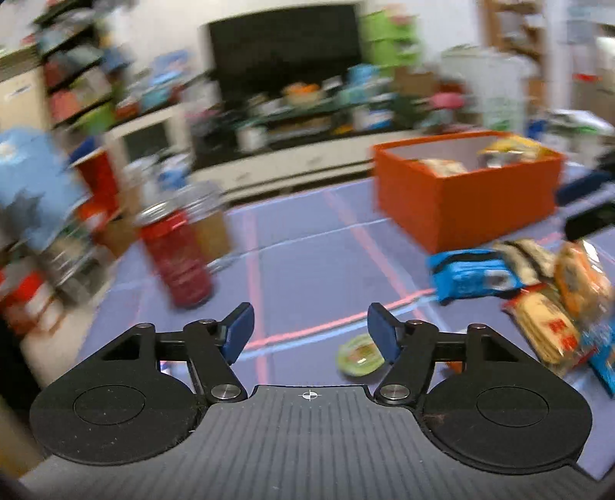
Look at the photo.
The estimated depth of the small green round snack @ 359,354 from the camera is eight inches.
In the comparison between the point at 298,395 and the point at 238,27, the closer to the camera is the point at 298,395.
distance from the point at 350,89 to the small green round snack @ 359,354 is roughly sixty-five inches
Measured point to point, the point at 298,395 and the point at 120,397 are two inches apart.
From the look of it, the point at 191,258 is eleven inches from the camera.
The estimated depth of the point at 166,101 from the camera is fifty-three inches.
Seen from the camera, the point at 444,54 lies at a depth of sixty-nine inches.
